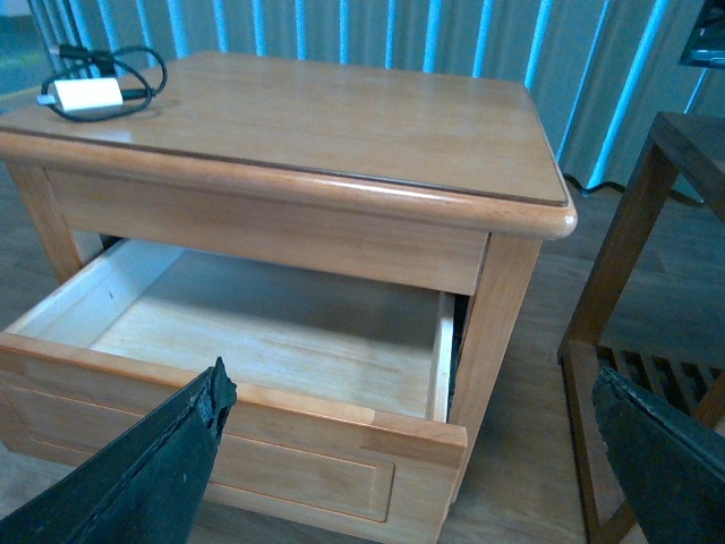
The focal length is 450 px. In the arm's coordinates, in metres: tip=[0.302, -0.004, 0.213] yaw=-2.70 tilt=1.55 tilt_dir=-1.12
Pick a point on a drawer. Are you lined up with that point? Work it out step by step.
Drawer: pixel (341, 442)
Going straight down, the gripper lands at: (387, 500)
Error right in the picture ≈ -0.018 m
Error up in the picture ≈ 0.110 m
Picture right, in the arm's axes = (cos(yaw), sin(yaw)) = (cos(-2.70), sin(-2.70)) = (-0.904, -0.427)
Picture up, in the arm's axes = (-sin(yaw), cos(yaw)) = (0.427, -0.904)
Move = error right * picture right + error up * picture up = -0.018 * (-0.904, -0.427) + 0.110 * (0.427, -0.904) = (0.063, -0.092) m
New position = tip + move = (0.302, -0.004) + (0.063, -0.092) = (0.365, -0.096) m
Length of the move = sqrt(0.063^2 + (-0.092)^2) = 0.112 m
Lined up (within 0.02 m)? 0.112 >= 0.02, so no
